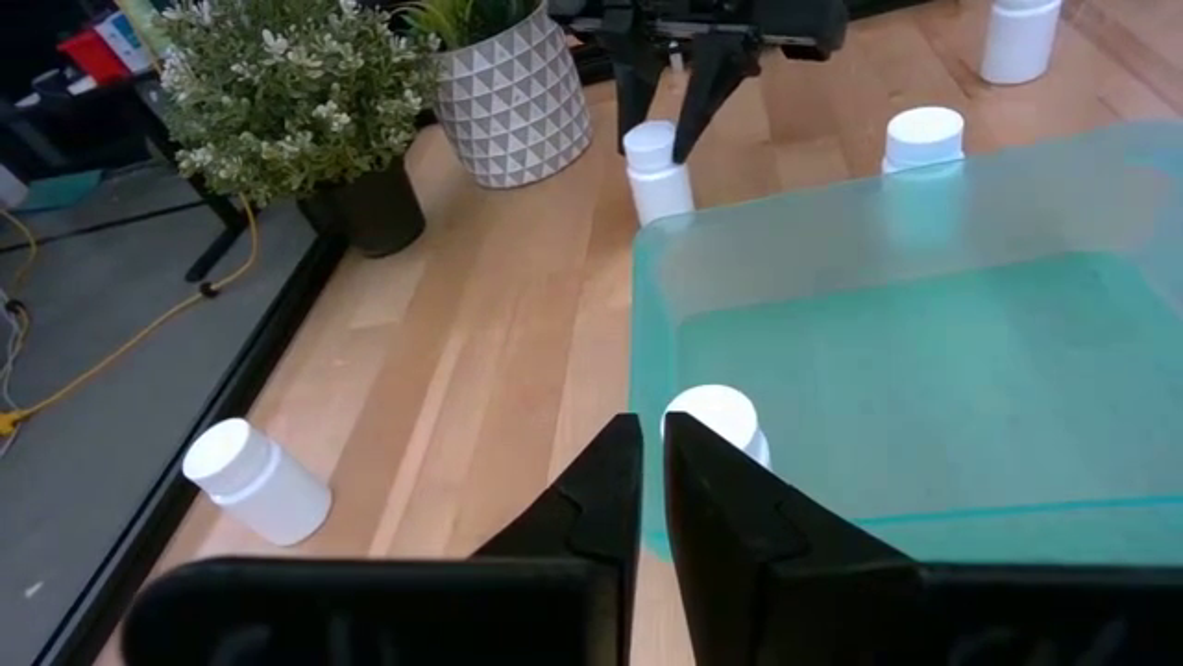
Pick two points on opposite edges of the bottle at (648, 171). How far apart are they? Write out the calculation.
Physical span: about 3.5 cm
Edge pixels: (628, 177), (680, 164)
Span in the image = sqrt((680 - 628)^2 + (177 - 164)^2) = 54 px
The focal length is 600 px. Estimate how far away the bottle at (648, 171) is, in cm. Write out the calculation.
Depth = focal length * physical span / span in the image = 600 * 3.5 / 54 = 38.9 cm
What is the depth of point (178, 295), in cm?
281.2
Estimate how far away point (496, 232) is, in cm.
50.3
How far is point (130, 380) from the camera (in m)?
2.398
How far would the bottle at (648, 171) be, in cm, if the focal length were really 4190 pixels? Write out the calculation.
Depth = focal length * physical span / span in the image = 4190 * 3.5 / 54 = 271.6 cm
